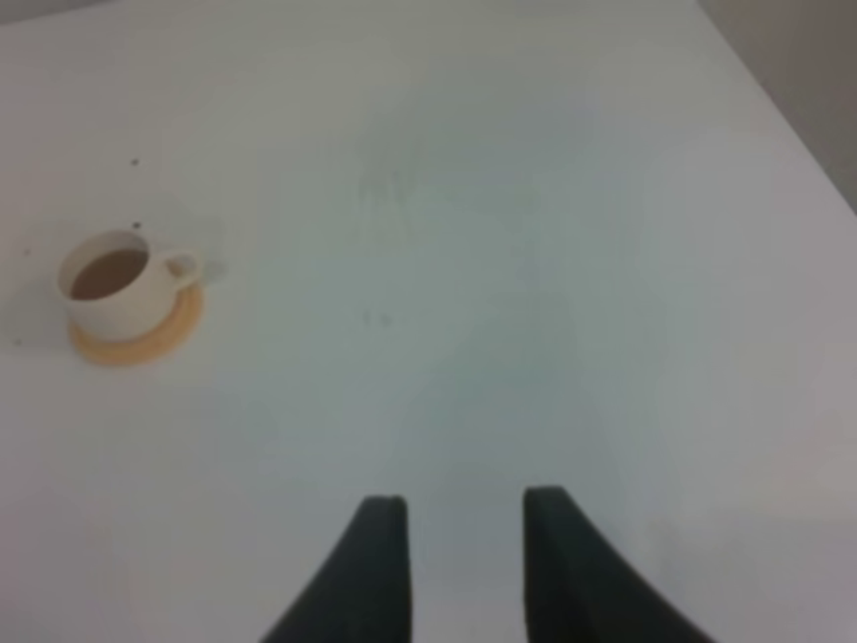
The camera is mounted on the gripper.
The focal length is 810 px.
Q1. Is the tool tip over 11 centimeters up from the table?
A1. yes

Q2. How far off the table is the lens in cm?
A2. 36.8

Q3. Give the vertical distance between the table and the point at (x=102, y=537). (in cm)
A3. 0.0

